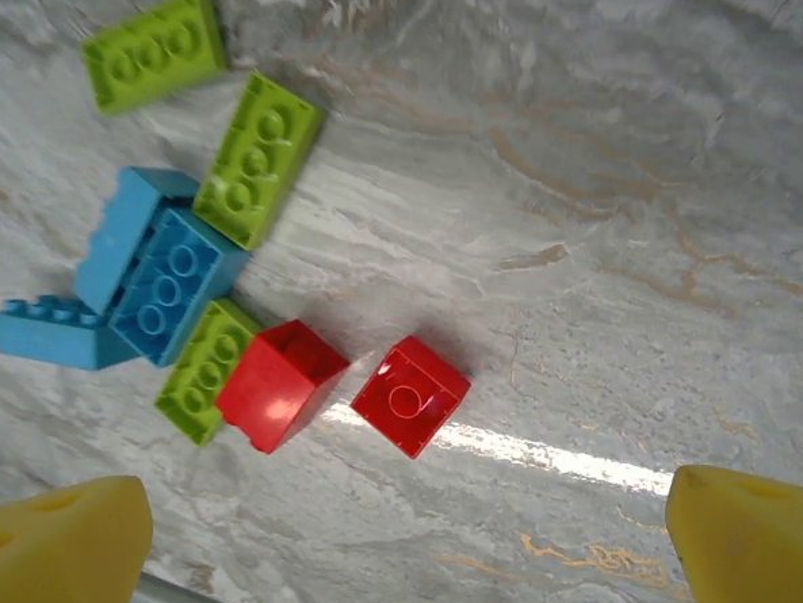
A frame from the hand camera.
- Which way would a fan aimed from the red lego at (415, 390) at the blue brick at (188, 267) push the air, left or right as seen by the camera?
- Left.
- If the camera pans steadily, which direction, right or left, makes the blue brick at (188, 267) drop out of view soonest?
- Right.
